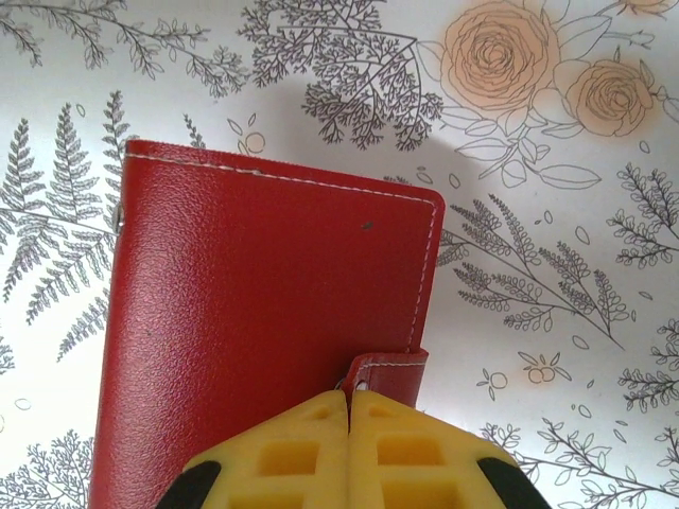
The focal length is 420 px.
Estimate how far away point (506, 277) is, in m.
0.143
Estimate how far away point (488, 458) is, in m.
0.063
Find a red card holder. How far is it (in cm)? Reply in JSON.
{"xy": [272, 281], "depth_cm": 8.7}
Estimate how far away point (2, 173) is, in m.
0.155
